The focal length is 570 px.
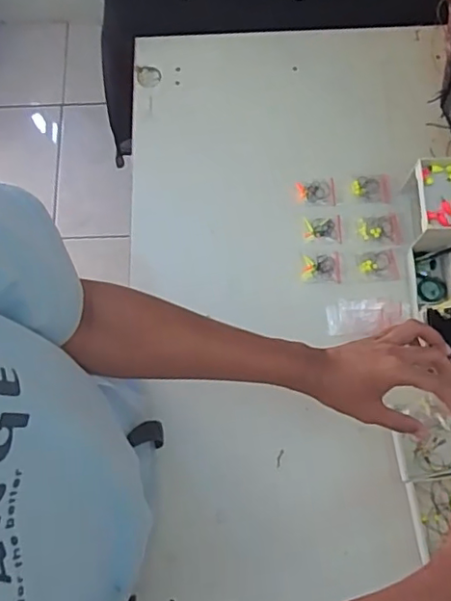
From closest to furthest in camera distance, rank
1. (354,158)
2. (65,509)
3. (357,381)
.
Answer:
1. (65,509)
2. (357,381)
3. (354,158)

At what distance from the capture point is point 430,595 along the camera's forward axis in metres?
0.430

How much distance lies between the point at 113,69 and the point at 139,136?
20.3cm

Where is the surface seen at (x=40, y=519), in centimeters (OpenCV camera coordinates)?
(-10.3, 12.2, 33.3)

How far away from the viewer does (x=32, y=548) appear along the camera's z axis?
0.321 meters

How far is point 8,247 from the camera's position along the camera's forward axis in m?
0.338

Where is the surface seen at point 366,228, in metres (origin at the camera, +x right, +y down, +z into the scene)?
(0.183, -0.094, 0.737)

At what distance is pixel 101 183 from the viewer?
1.537 metres

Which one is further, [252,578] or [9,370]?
[252,578]

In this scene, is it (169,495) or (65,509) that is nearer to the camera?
(65,509)

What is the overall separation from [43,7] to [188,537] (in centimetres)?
141.8

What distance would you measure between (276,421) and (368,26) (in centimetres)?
57.5

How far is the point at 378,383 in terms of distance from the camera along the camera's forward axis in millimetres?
533

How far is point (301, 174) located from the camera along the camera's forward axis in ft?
2.490

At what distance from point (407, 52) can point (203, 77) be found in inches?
11.55

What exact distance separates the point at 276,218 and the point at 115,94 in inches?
16.18

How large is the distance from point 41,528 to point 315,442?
0.408 meters

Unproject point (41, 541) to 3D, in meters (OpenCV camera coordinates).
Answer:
(-0.102, 0.134, 0.332)

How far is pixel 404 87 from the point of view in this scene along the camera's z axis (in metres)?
0.780

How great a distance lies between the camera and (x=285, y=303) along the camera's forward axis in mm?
717

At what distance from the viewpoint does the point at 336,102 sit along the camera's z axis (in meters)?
0.784

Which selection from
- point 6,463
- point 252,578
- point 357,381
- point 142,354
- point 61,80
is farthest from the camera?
point 61,80

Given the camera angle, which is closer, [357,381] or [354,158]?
[357,381]
